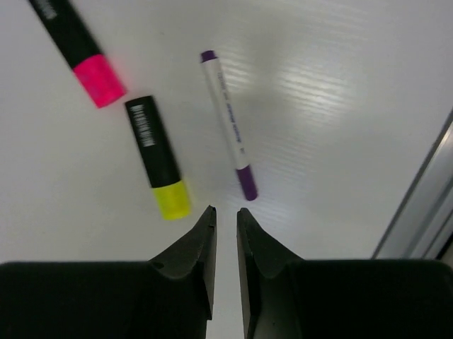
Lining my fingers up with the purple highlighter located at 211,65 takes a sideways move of 1.1 centimeters to the left.
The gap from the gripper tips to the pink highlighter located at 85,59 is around 15.6 centimeters.
